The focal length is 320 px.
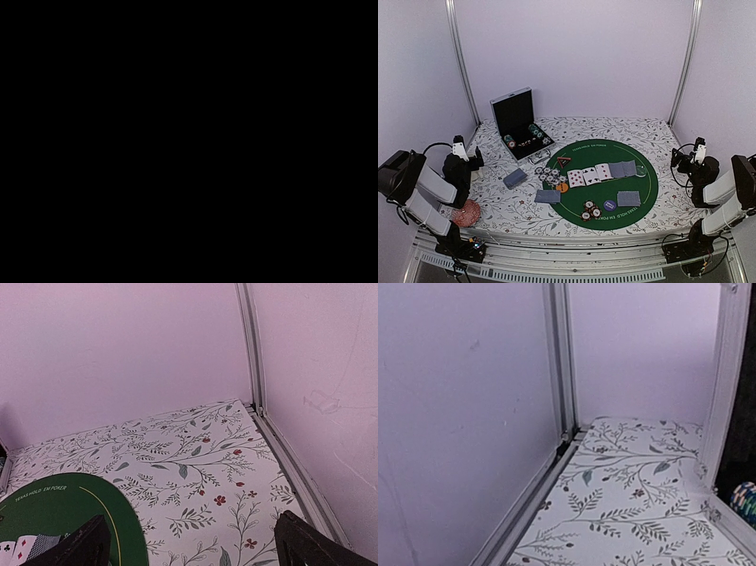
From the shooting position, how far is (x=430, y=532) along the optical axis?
0.272 metres

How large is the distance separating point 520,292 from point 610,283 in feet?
0.457

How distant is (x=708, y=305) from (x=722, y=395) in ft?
0.757

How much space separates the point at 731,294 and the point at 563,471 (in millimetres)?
299

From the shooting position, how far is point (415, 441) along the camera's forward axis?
255 millimetres

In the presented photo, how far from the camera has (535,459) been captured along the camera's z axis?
1.537ft

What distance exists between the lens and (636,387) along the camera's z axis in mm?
506

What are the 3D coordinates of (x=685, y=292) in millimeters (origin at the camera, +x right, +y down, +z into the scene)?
(167, -190, 414)

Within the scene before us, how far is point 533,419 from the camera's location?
46.2cm

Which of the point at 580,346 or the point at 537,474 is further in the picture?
the point at 580,346

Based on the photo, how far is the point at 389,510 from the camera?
0.227 m

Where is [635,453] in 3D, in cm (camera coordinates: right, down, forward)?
(9.3, 4.0, 43.4)

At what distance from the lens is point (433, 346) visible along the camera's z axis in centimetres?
26.6

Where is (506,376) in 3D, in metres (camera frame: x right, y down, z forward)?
(-0.074, -0.059, 0.387)

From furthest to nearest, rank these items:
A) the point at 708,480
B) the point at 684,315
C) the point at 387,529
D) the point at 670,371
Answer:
the point at 670,371
the point at 684,315
the point at 708,480
the point at 387,529

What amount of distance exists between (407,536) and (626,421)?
0.380 meters

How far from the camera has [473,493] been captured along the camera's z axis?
0.333 meters

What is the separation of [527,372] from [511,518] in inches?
7.70

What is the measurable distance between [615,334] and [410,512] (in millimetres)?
375

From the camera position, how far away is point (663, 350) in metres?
0.464

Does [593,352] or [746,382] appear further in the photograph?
[593,352]

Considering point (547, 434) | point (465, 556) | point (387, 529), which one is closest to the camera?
point (387, 529)

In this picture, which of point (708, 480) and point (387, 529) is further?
point (708, 480)
